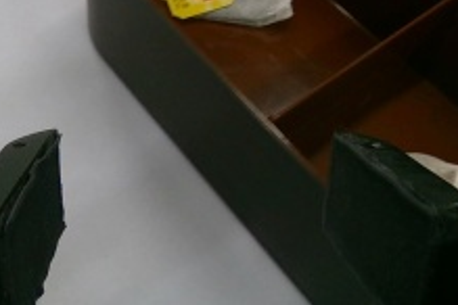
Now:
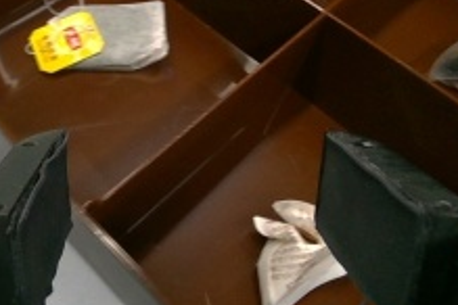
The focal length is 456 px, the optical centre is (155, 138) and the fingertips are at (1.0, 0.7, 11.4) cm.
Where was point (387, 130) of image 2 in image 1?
out of view
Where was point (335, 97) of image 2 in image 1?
[452, 74]
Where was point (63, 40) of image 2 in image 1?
out of view
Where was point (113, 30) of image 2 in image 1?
out of view
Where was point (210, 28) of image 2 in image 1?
out of view
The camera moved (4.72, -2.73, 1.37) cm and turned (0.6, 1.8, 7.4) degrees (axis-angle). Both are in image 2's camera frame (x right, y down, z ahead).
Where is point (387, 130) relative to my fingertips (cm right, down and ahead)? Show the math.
Same point in image 1: out of view, so can't triangulate
Depth ~ 19.1 cm
Right of the camera = (x - centre x) * depth / focal length = (387 - 155) * 19.1 / 456 = 9.7 cm
Down from the camera = (y - centre y) * depth / focal length = (130 - 138) * 19.1 / 456 = -0.3 cm
Offset = (right, down, depth) - fingertips = (9.7, -0.3, 19.1) - (1.0, 0.7, 11.4) = (8.7, -1.0, 7.7) cm
Would closing now pinch that exact spot? no
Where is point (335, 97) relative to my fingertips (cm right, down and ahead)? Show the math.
Same point in image 1: (452, 74)
Lens distortion: small
Corrected for the turn = (452, 74) rotated by (-0.6, -1.8, -7.4) degrees = (421, 44)
Disparity in x = 421 - 335 = 86 px
Pixels from centre = 421 - 155 = 266 px
Depth = (focal length * move right - pixels from centre * move ahead) / disparity = (456 * 4.72 - 266 * 1.37) / 86 = (2152.32 - 364.42) / 86 = 1787.9 / 86 = 20.8 cm
Right of the camera = (x - centre x) * depth / focal length = (335 - 155) * 20.8 / 456 = 8.2 cm
Down from the camera = (y - centre y) * depth / focal length = (97 - 138) * 20.8 / 456 = -1.9 cm
Offset = (right, down, depth) - fingertips = (8.2, -1.9, 20.8) - (1.0, 0.7, 11.4) = (7.2, -2.6, 9.4) cm
Would closing now pinch that exact spot? no
